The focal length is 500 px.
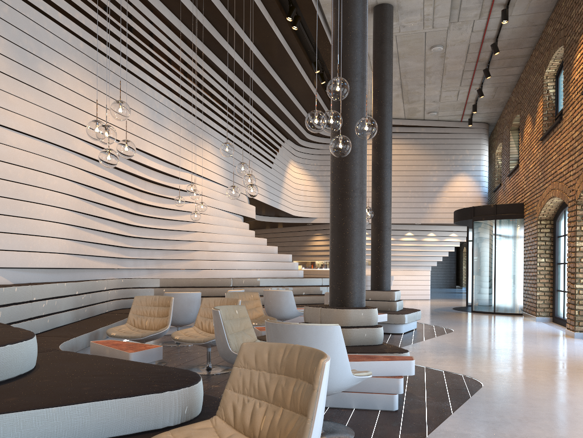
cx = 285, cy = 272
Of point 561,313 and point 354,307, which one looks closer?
point 354,307

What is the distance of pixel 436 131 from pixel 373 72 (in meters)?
8.42

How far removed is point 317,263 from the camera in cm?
1904

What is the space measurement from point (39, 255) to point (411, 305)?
12186 mm

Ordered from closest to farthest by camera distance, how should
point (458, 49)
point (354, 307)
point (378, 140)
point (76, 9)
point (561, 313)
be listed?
point (354, 307) → point (76, 9) → point (378, 140) → point (561, 313) → point (458, 49)

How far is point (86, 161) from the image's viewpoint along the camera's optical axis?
6480mm

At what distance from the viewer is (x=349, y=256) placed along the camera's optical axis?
5.03m

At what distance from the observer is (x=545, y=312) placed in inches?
430

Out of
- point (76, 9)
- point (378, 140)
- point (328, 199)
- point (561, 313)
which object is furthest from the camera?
point (328, 199)

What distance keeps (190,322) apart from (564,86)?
7.73m

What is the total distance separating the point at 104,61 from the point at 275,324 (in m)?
5.32

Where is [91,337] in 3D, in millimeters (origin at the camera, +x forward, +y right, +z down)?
(5717, -2206, 733)

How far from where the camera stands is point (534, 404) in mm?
4104

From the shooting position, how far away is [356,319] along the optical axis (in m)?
4.86

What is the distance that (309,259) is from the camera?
18.8 meters

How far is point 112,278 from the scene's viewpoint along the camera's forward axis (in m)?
8.42

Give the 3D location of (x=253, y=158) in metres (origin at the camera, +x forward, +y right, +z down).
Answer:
(12.64, -0.81, -2.89)

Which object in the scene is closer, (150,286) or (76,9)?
(76,9)

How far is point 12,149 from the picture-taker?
17.1 feet

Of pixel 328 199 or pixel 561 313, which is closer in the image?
pixel 561 313

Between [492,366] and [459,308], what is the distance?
9254mm

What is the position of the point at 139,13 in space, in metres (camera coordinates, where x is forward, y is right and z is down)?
(7.68, -2.23, -3.96)

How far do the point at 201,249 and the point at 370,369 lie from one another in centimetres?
633
